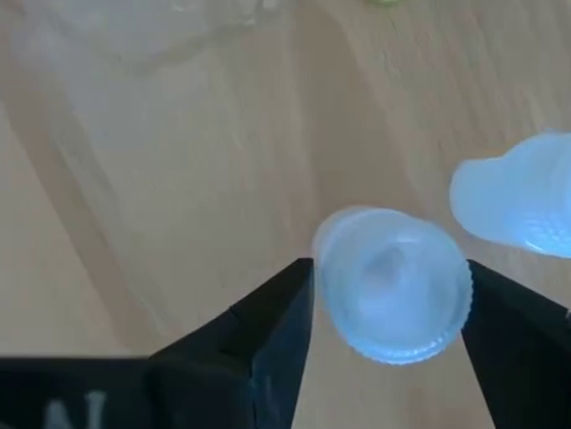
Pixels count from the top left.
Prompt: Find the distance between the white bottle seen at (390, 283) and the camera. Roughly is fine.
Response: 91 millimetres

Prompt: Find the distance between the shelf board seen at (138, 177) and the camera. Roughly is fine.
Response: 133 millimetres

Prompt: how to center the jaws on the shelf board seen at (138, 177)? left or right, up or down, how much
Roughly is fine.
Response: 80 millimetres left and 19 millimetres up

